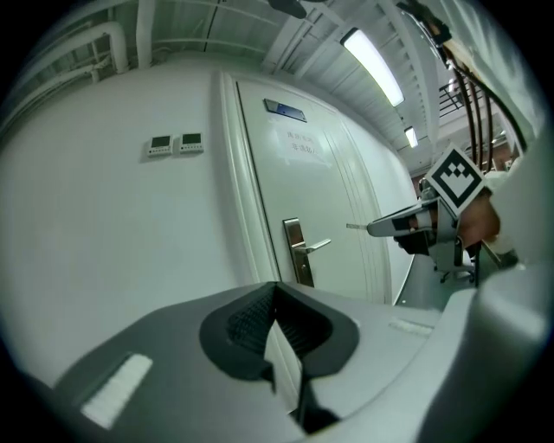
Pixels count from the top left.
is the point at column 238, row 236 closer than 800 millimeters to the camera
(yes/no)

Yes

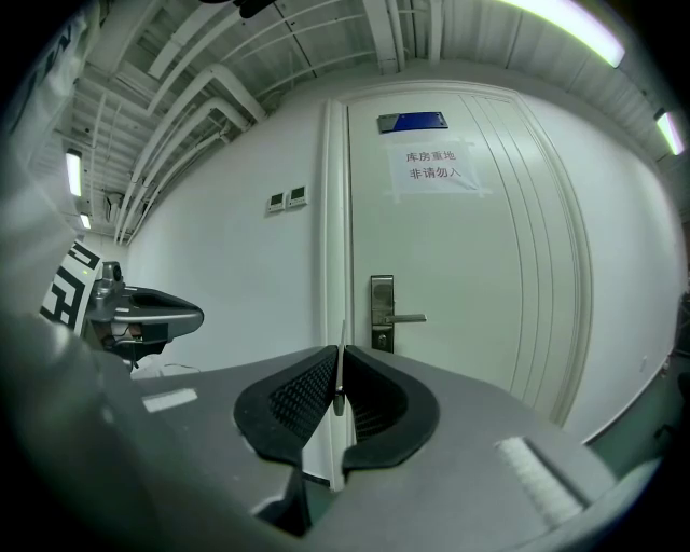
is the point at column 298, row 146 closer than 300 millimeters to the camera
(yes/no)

No

